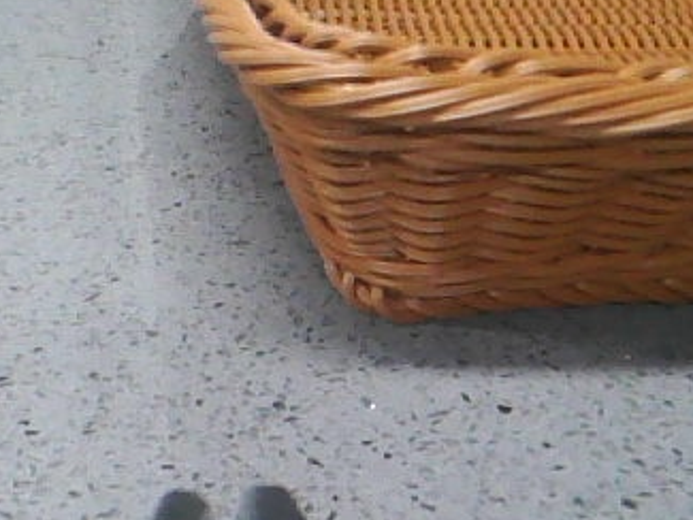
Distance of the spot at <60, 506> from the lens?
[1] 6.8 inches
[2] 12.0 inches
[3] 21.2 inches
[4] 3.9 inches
1
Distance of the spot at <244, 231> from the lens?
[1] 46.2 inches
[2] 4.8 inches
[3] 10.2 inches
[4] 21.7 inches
3
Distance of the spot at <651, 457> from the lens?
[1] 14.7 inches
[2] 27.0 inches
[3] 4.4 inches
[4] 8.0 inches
4
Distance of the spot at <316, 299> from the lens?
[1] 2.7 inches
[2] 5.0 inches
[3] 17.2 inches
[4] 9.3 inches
4
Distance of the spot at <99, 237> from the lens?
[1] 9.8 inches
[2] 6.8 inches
1
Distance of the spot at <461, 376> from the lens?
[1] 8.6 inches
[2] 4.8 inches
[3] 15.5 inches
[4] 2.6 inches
1
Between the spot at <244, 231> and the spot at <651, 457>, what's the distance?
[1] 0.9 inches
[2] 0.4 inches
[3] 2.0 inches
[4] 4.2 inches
4
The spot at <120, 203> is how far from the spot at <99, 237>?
0.7 inches.
